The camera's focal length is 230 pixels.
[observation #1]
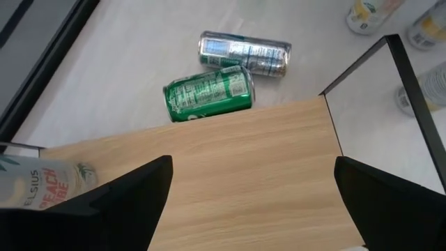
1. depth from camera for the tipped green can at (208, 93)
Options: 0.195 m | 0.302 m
0.302 m
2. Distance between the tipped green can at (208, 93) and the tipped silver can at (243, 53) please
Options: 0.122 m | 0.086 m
0.086 m
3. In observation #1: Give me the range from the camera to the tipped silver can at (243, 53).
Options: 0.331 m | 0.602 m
0.331 m
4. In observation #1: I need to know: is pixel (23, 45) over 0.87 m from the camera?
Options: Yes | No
No
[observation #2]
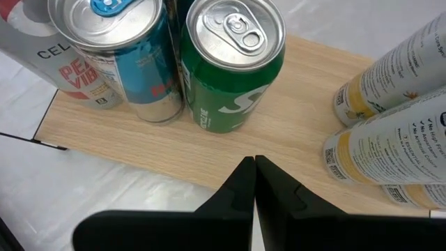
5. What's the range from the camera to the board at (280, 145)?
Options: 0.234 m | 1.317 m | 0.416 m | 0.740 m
0.234 m
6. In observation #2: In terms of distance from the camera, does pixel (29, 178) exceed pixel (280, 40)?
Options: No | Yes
Yes
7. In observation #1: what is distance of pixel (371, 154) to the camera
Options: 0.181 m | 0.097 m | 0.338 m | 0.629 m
0.338 m
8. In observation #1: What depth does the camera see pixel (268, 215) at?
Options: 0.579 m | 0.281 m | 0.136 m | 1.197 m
0.281 m
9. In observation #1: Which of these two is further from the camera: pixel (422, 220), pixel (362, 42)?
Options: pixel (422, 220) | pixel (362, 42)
pixel (362, 42)
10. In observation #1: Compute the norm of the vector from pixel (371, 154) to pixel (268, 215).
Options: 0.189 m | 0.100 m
0.189 m
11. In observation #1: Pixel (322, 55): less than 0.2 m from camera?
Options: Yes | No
No
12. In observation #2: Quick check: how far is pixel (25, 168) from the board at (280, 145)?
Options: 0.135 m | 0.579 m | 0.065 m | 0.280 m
0.280 m
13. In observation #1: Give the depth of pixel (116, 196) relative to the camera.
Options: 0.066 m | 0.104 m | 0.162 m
0.066 m
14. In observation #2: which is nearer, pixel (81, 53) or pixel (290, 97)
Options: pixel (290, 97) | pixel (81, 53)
pixel (81, 53)
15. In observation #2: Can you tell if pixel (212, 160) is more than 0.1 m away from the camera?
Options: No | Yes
Yes
